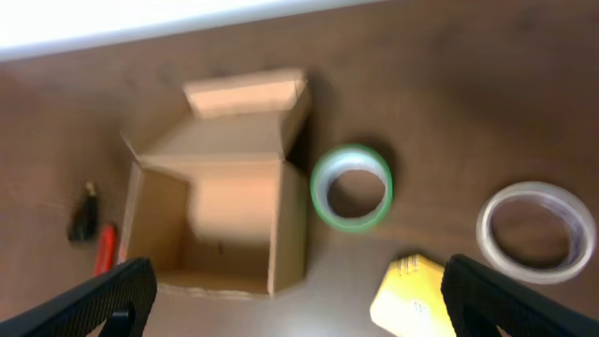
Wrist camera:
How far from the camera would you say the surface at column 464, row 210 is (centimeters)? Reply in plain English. From the lens, the surface at column 464, row 210 is about 33.9 centimeters away.
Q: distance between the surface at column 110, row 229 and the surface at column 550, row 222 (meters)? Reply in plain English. In the real scene, the surface at column 110, row 229 and the surface at column 550, row 222 are separated by 0.586 meters, point to point.
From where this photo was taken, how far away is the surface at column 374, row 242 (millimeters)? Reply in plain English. Seen from the camera, the surface at column 374, row 242 lies at a depth of 361 millimeters.
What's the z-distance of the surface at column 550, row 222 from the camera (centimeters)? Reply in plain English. Measured from the camera, the surface at column 550, row 222 is 31.1 centimeters away.
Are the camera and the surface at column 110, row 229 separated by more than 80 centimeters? nope
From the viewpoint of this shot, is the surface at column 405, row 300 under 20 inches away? yep
